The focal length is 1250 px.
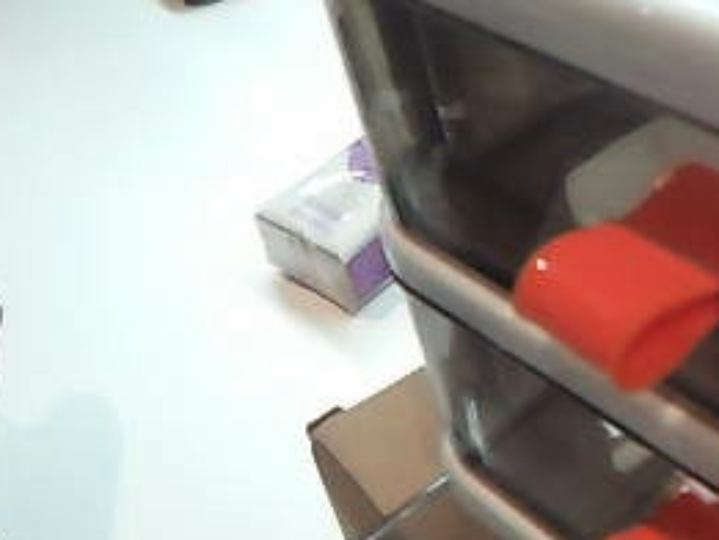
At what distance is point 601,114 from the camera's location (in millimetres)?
127

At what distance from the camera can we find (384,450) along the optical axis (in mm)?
291

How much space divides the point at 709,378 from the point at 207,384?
1.141 ft

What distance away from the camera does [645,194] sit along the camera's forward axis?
0.418 feet

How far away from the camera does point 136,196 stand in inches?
22.81

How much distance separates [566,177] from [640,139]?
0.014 m

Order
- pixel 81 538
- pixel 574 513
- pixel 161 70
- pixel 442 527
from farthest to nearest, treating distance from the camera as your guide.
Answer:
pixel 161 70 → pixel 81 538 → pixel 442 527 → pixel 574 513

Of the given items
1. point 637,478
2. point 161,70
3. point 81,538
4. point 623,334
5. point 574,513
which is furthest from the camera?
point 161,70

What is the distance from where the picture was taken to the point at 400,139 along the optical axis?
0.523ft

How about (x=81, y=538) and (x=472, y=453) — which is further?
(x=81, y=538)

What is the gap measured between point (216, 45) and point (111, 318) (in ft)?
0.703

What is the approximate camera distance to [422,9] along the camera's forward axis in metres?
0.137

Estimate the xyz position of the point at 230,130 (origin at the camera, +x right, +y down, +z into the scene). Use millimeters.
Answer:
(-61, -65, 607)

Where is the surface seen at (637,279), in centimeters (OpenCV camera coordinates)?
(2.7, 0.1, 11.9)

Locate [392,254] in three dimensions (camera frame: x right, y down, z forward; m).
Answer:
(0.005, -0.002, 0.176)

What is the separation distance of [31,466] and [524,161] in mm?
350

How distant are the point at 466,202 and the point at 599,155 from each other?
0.028 meters

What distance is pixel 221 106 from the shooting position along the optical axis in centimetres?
62.6

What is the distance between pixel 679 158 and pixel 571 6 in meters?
0.019

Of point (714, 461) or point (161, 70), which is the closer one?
point (714, 461)

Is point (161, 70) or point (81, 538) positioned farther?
point (161, 70)

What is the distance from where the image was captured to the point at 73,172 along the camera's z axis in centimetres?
61.0

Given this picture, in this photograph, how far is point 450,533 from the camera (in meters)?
0.256
